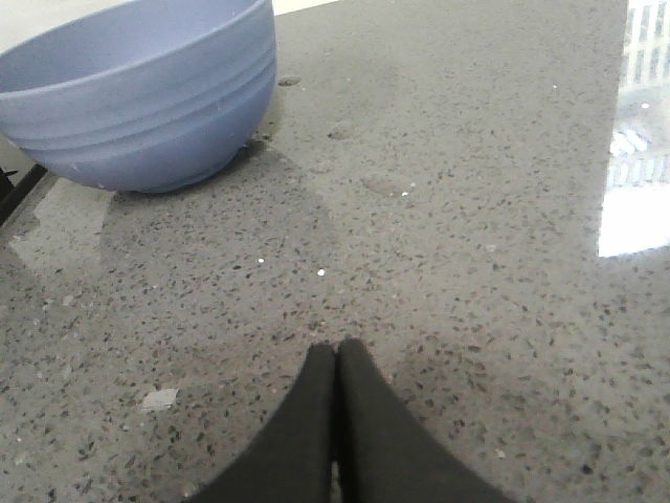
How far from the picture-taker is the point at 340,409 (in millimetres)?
92

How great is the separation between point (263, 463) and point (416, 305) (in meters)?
0.106

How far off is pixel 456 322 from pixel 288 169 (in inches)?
5.20

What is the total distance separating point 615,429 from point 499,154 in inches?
5.26

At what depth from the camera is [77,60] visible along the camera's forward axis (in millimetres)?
305

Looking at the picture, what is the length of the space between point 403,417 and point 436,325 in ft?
0.269

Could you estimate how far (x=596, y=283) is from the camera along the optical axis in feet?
0.530

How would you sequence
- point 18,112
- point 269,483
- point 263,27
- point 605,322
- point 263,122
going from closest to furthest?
point 269,483, point 605,322, point 18,112, point 263,27, point 263,122

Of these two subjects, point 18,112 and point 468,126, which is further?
point 468,126

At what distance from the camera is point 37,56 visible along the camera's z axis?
286mm

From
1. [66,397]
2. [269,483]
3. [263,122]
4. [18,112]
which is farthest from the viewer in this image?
[263,122]

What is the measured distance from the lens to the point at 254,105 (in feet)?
0.809

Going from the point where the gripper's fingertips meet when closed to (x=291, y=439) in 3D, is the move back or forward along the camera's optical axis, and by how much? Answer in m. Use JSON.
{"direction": "back", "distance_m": 0.042}

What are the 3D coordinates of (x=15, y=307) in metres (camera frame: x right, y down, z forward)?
(-0.135, 0.028, 0.216)

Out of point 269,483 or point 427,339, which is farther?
point 427,339

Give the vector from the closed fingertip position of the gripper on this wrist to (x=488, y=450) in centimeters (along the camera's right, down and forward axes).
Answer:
(3.6, 2.0, 1.0)

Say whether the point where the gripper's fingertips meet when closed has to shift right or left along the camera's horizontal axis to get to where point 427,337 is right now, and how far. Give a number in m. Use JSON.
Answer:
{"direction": "right", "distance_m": 0.027}

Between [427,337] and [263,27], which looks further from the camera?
[263,27]

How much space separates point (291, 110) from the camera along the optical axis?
31.6 cm

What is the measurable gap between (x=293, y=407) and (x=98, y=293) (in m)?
0.155

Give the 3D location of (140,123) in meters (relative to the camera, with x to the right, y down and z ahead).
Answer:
(-0.080, -0.048, 0.209)

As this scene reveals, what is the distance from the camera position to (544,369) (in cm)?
14.2

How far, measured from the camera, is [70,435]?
15.8 cm

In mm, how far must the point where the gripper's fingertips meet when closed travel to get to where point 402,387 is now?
36

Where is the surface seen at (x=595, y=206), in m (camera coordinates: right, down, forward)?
(0.094, -0.012, 0.189)

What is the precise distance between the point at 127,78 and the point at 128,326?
93 millimetres

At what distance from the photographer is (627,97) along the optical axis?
24.4cm
